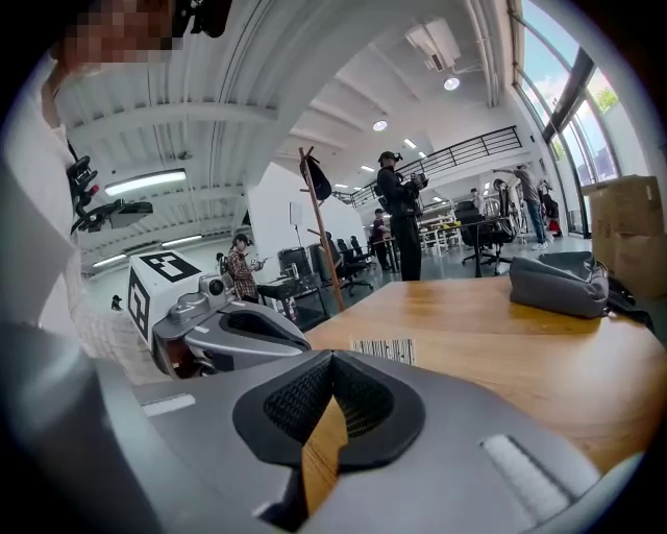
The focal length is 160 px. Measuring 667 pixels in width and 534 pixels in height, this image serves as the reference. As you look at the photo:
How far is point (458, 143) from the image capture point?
347.5 cm

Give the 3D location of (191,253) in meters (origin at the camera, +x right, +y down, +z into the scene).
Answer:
(-4.168, -0.467, 3.664)

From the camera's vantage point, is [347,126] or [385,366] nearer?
[385,366]

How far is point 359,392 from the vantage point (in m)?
0.072

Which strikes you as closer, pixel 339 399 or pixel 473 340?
pixel 339 399

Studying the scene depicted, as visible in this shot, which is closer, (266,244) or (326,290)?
(266,244)

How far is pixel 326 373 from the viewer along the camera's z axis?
3.61 inches

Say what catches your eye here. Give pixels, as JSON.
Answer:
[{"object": "stand", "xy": [383, 350]}]

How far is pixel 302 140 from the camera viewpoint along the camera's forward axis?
4.240 meters

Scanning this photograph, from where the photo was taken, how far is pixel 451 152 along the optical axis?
3657 millimetres

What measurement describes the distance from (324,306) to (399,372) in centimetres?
177.5

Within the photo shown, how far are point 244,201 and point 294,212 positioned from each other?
1436 millimetres

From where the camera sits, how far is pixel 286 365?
0.078 m

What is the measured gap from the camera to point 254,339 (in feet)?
0.377

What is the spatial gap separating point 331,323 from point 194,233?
519.1cm

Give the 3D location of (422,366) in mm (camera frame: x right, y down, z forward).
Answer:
(183, 200, 269)

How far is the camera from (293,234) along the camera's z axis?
332.9 cm

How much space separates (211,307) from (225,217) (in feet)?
16.619
